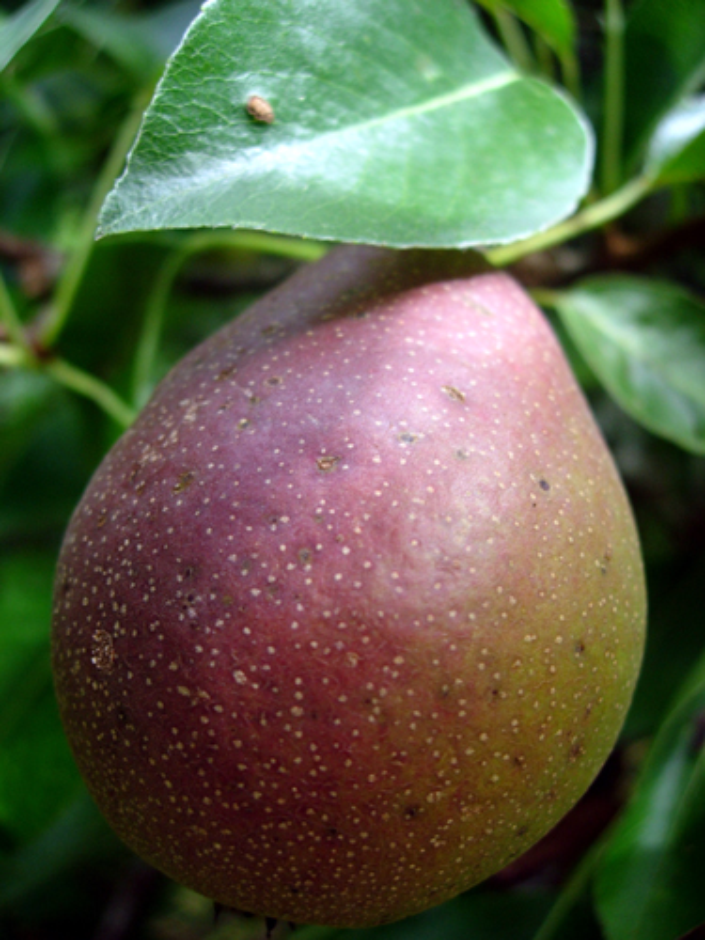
Prompt: Is the pear located at [352, 596] farther from the camera than the leaf stem located at [89, 228]?
Response: nope

Prompt: Please report the distance between the lens and the spot at pixel [360, 664]. I need it in meters.
Response: Estimated at 0.137 m.

Prompt: what's the real distance the leaf stem located at [89, 228] to the pear located at [352, 596]
I need it in meters.
Response: Around 0.099 m.

Prompt: Give the depth of the spot at pixel [286, 741] relative to the camera. I need it in meters.
Response: Close to 0.138 m.

